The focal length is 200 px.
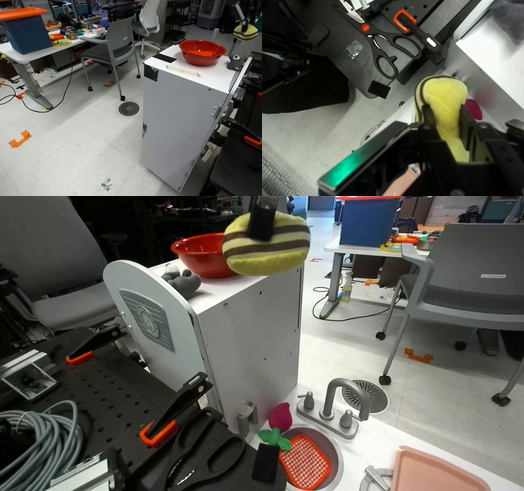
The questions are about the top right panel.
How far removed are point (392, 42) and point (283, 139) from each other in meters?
1.156

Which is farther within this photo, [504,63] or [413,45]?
[413,45]

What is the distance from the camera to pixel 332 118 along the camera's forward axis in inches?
46.32

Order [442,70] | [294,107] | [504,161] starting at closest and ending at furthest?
[504,161]
[442,70]
[294,107]

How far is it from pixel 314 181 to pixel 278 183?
0.603 feet

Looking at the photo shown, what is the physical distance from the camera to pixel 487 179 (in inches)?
3.27

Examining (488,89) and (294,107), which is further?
(294,107)

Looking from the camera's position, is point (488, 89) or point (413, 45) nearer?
point (488, 89)

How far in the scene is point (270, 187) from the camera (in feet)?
3.830

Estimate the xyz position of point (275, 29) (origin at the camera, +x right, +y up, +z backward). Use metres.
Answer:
(-0.223, 0.131, -0.403)

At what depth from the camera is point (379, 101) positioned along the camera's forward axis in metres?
1.099

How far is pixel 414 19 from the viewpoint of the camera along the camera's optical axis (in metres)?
0.355

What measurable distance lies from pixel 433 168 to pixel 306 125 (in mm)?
1260

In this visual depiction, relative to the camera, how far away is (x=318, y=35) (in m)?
0.414

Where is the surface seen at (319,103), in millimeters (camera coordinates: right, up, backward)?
(-290, -22, -827)

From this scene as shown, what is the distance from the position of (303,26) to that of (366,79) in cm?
17.2

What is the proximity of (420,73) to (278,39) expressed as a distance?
772 mm

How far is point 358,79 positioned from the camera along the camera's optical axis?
409mm

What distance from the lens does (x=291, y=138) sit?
1253mm

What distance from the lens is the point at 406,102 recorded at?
65.0cm

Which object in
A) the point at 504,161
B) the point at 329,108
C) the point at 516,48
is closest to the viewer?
the point at 504,161

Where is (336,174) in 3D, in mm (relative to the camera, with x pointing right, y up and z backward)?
(-24, -33, -90)

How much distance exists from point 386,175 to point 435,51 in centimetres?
25.4
